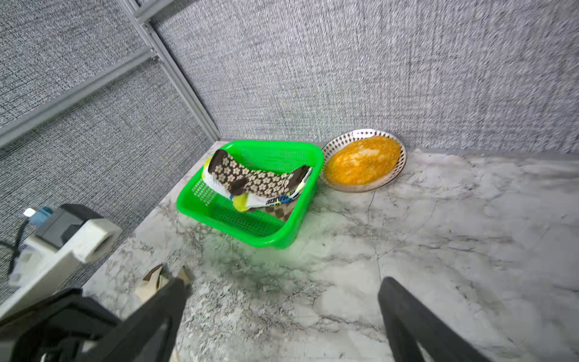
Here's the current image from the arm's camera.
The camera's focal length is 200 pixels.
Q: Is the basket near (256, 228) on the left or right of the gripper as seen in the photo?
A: left
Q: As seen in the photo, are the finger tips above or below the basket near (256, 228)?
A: below
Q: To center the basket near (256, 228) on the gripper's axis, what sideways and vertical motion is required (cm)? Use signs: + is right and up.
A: (-6.9, -25.7)
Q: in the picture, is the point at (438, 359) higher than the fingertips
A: no
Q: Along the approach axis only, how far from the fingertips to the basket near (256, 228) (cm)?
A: 34.7
